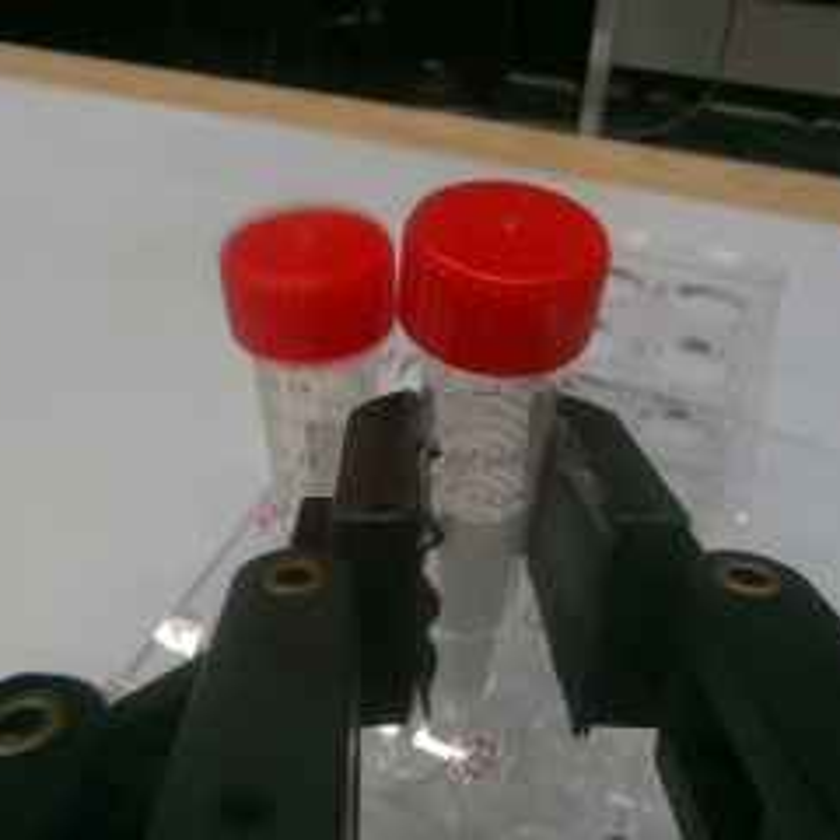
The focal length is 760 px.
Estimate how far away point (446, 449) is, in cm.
7.8
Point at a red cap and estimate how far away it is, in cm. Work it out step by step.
Position in the image: (502, 239)
Edge pixels: (404, 269), (599, 288)
Span in the image = sqrt((599 - 404)**2 + (288 - 269)**2) = 196 px
Real span ~ 1.6 cm
Depth = focal length * real span / span in the image = 760 * 1.6 / 196 = 6.2 cm
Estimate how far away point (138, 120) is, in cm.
43.8
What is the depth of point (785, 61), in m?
1.44
